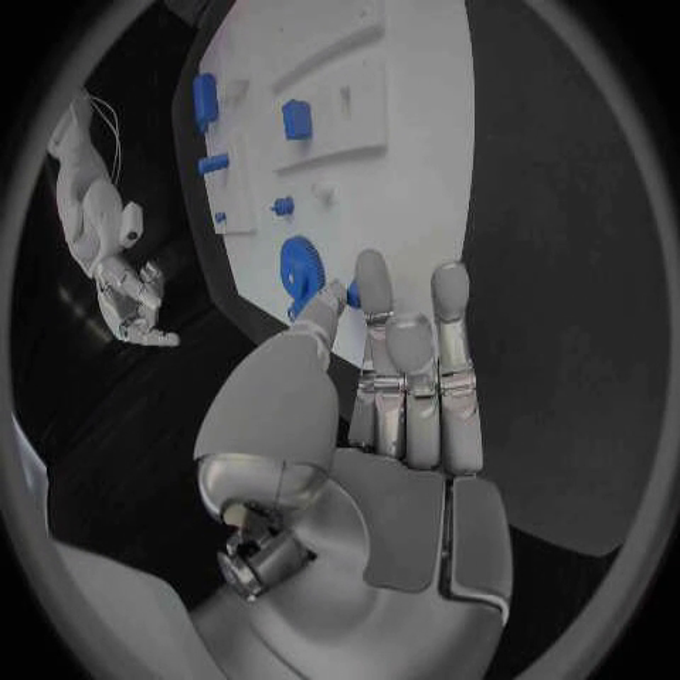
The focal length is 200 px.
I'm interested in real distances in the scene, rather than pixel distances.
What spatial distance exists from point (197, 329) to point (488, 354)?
4.729 feet

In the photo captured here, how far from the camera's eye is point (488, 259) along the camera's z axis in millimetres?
99

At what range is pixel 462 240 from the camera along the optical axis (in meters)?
0.100

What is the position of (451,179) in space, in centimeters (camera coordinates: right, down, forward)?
(6.3, -7.5, 8.8)

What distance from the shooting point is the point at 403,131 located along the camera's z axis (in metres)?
0.090

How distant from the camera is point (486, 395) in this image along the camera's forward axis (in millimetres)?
137

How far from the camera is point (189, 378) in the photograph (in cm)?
77.3

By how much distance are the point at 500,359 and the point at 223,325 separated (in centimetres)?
131.1

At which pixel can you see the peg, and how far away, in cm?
(352, 293), 14.3 cm

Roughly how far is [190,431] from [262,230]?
719 millimetres

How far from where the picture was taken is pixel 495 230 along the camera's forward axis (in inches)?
3.50

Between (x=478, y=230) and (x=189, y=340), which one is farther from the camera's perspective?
(x=189, y=340)

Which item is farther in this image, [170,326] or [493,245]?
[170,326]

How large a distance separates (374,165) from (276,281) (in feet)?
0.608

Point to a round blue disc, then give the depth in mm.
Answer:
(301,267), 178 mm

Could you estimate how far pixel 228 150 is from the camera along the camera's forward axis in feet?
0.572

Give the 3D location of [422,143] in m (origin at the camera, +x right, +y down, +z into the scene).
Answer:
(0.047, -0.094, 0.087)

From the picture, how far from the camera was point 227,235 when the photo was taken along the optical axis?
0.298m

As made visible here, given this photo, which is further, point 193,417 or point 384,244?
point 193,417
